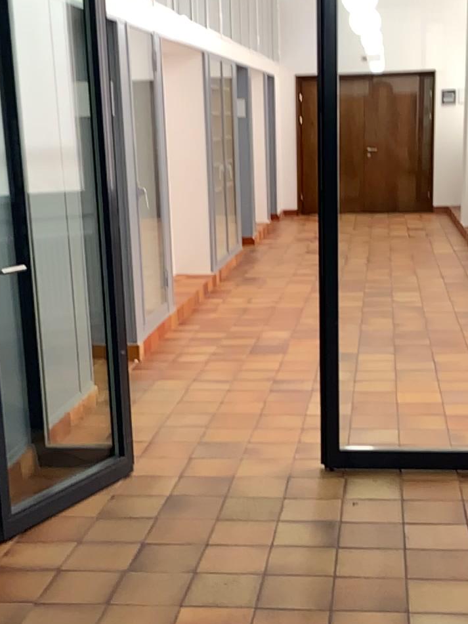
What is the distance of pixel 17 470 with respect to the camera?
173 inches

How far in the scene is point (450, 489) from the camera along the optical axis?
4.22 meters

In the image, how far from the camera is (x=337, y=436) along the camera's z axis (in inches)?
187

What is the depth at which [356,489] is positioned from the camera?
13.9 feet

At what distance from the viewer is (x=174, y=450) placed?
4.81m
